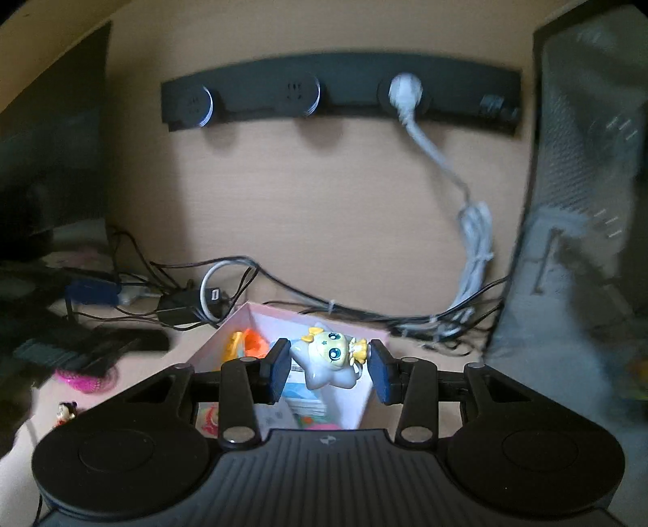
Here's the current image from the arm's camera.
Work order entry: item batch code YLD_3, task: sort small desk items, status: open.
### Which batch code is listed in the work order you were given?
YLD_3

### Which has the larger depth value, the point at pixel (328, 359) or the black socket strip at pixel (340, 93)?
The black socket strip is the farther one.

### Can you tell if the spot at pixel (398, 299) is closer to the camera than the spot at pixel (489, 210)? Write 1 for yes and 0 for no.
0

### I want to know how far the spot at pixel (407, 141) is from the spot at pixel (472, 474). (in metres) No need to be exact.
That's roughly 0.36 meters.

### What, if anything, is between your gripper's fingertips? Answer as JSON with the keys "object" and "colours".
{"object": "small cartoon-like figurine", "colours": ["pale blue or white", "yellow"]}

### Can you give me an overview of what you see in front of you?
I'm looking at a cluttered desk area against a light wood-toned panel, with a dark strip mounted on it and a white plug and cable attached. Below the strip, black and white cables run in a tangle behind a pale pink box of small colourful items. Dark screen-like panels stand on the left and right.

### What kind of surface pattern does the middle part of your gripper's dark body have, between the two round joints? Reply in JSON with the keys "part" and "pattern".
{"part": "middle of the gripper body", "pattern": "parallel ridges"}

